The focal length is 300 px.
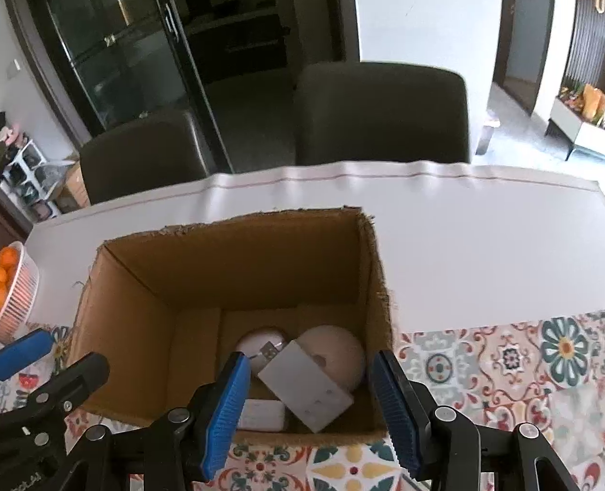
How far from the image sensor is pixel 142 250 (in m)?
0.235

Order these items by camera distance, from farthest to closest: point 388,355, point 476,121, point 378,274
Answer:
point 476,121, point 378,274, point 388,355

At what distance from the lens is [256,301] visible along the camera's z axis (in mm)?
313

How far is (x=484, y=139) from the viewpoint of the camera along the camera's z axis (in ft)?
4.947

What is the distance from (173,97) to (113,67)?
15.83 inches

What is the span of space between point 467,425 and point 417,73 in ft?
2.111

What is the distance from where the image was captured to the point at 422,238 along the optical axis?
0.371 meters

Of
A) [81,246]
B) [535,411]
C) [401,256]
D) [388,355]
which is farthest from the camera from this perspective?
[81,246]

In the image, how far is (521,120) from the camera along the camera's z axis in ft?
6.381

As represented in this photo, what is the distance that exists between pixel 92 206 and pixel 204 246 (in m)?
0.543

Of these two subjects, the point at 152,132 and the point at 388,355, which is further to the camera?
the point at 152,132

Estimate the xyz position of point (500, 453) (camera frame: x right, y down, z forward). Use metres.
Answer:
(0.056, 0.056, 0.053)

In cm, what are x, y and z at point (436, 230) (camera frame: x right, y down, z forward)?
(18.3, -2.4, 37.6)

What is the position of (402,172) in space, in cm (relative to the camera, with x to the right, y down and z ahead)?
(16.0, -12.2, 45.5)

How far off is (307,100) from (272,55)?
8.799 feet

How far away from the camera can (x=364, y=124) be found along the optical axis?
0.590 m

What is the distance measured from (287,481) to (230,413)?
0.708 ft

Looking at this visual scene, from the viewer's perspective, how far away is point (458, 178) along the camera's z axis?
1.428 feet

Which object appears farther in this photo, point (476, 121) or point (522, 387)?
point (476, 121)

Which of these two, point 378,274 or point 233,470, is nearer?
point 378,274

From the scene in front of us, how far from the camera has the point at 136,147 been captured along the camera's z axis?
540mm

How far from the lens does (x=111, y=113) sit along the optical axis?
1.310 m

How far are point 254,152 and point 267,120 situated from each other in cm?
44.3
